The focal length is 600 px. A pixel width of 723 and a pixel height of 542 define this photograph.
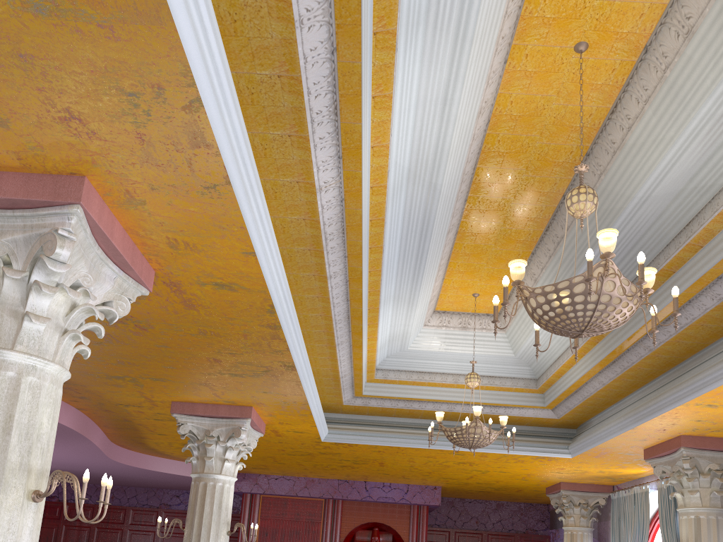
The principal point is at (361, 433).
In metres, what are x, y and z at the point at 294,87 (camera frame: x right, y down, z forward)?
(-0.35, -1.80, 3.14)

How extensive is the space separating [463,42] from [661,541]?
10.1 m

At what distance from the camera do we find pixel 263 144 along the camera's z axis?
3588 millimetres

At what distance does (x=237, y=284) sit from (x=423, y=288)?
10.6 feet

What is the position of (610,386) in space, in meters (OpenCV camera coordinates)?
(3.17, -0.60, 7.70)

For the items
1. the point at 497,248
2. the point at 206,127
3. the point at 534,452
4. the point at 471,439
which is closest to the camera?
the point at 206,127

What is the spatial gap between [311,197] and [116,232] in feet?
4.28

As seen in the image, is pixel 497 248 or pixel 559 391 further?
pixel 559 391

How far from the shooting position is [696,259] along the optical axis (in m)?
5.01

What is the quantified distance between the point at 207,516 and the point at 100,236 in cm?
487

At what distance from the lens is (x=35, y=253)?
3.18 m

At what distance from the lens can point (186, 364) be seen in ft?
20.2

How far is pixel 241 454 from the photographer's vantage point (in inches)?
319

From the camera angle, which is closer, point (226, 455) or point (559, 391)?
point (226, 455)

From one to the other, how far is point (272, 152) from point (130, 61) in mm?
1401

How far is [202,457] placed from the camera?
7869 millimetres

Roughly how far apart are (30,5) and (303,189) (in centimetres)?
205

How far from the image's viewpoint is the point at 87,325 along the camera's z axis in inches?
146

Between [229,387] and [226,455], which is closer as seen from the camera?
[229,387]

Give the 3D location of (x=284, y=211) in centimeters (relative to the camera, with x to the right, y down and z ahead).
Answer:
(-55, -157, 428)

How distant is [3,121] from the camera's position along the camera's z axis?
2.72m

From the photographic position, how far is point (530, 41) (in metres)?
4.10

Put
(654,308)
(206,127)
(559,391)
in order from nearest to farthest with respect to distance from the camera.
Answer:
(206,127) < (654,308) < (559,391)
